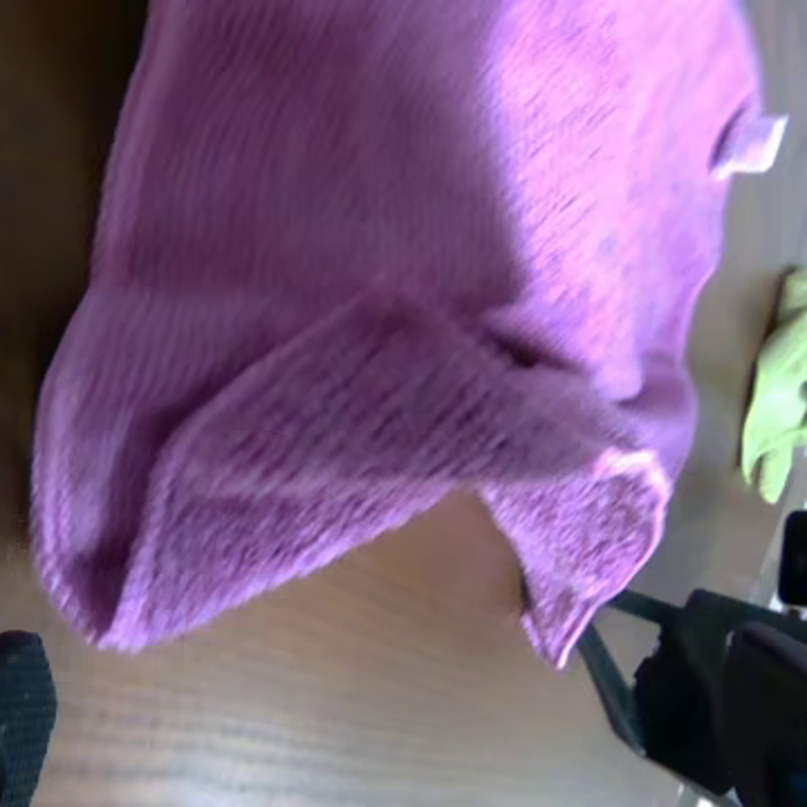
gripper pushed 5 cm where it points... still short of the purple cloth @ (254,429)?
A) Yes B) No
B
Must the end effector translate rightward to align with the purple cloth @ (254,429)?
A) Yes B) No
B
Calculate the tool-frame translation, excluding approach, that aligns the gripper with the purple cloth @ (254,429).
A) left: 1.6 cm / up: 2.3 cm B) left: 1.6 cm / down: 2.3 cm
A
